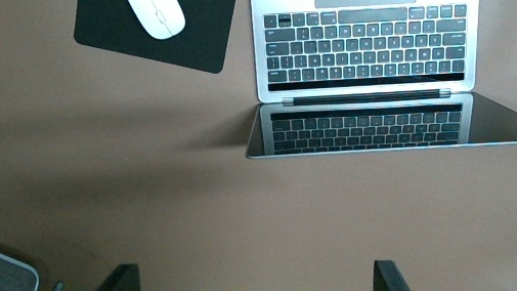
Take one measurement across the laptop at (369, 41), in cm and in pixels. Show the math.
Physical size: about 30.2 cm
Edges: (254, 46), (476, 38)
Apparent size = sqrt((476 - 254)^2 + (46 - 38)^2) = 222 px
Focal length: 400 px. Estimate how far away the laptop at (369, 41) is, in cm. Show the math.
Distance from the camera = focal length * physical size / apparent size = 400 * 30.2 / 222 = 54.4 cm
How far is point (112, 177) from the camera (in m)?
0.587
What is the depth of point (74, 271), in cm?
62.2
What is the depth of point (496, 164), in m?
0.583
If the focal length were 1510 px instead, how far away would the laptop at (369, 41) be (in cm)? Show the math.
Distance from the camera = focal length * physical size / apparent size = 1510 * 30.2 / 222 = 205.4 cm
